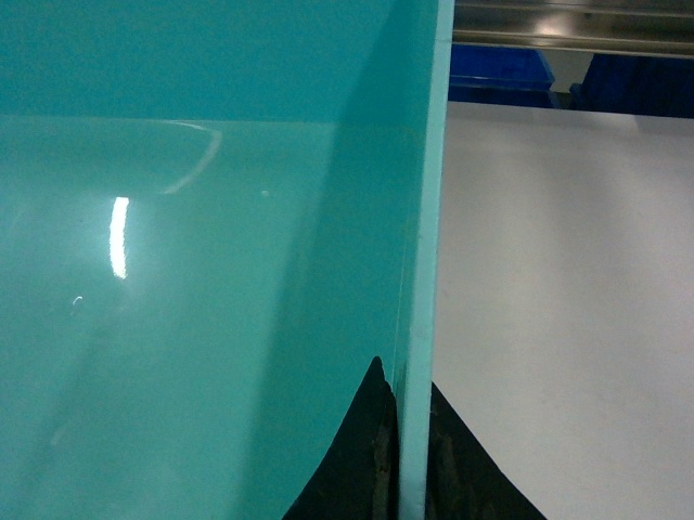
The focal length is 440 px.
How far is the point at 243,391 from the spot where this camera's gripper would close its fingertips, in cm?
8.6

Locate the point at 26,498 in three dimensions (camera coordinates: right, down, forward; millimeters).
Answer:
(-119, 84, 158)

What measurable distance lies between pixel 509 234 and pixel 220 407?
11.99 inches

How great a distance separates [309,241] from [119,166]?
105 mm

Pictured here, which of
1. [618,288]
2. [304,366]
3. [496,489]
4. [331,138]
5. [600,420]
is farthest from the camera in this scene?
[618,288]

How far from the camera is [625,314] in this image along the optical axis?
339mm

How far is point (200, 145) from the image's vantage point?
0.21 metres

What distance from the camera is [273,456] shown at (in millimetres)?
157

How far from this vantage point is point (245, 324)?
177 mm

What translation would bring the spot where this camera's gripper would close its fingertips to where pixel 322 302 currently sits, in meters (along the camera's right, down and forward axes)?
(-0.022, -0.009, 0.077)

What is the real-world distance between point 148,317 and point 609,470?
28.0 centimetres

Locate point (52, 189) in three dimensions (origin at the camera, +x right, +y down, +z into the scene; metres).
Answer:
(-0.146, -0.039, 0.209)

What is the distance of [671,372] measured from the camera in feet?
1.02

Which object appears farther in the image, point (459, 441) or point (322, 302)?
point (322, 302)

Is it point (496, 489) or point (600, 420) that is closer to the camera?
point (496, 489)

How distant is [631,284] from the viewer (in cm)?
35.8

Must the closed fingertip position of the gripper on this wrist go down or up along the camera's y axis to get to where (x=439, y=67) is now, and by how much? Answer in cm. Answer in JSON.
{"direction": "up", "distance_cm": 6.7}

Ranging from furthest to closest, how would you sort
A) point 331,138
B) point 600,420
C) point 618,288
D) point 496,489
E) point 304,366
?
1. point 618,288
2. point 600,420
3. point 331,138
4. point 304,366
5. point 496,489

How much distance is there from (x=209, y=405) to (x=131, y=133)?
0.14 m

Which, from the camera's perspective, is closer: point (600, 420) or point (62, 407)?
point (62, 407)

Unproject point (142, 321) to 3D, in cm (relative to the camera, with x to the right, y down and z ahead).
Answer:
(-8.9, 2.2, 18.1)

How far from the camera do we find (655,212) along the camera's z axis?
0.40 m

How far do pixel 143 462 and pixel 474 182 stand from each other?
0.37 m

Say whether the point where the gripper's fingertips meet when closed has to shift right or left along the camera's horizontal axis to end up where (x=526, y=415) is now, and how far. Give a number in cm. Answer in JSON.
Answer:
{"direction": "right", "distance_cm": 10.6}

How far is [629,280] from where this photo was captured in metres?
0.36

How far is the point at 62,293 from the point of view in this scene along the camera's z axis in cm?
18.9

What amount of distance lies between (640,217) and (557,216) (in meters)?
0.08
